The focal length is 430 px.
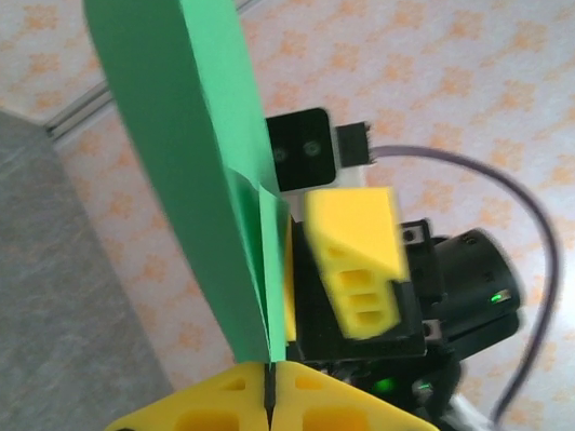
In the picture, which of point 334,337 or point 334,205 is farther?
point 334,337

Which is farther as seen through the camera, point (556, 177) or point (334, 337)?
point (556, 177)

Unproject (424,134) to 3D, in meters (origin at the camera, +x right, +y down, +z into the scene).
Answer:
(0.226, -0.134, 0.722)

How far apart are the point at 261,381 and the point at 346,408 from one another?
0.017 meters

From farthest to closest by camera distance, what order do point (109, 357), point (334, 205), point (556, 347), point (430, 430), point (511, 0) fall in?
point (511, 0) → point (556, 347) → point (109, 357) → point (334, 205) → point (430, 430)

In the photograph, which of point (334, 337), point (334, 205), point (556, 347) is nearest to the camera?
point (334, 205)

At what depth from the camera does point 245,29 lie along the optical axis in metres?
0.788

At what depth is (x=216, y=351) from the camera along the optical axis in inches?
29.61

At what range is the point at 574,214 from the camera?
0.677 metres

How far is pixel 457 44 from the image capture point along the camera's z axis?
0.723 metres

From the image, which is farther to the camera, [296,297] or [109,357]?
[109,357]

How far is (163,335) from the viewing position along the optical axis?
77.0 centimetres

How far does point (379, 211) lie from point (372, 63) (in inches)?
26.16

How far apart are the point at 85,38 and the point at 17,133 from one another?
0.193 metres

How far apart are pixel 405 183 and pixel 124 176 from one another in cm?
52.0

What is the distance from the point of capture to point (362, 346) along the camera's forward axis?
0.184m

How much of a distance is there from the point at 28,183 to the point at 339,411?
2.292 ft

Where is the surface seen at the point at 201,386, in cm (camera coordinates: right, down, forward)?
(-1.6, 3.2, 7.7)

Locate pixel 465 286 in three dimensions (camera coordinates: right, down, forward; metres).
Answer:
(0.106, 0.043, 0.258)

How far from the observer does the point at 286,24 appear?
774mm

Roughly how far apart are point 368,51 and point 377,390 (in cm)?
61.9

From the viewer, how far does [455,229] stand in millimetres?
700

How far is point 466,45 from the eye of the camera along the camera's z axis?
72.1cm
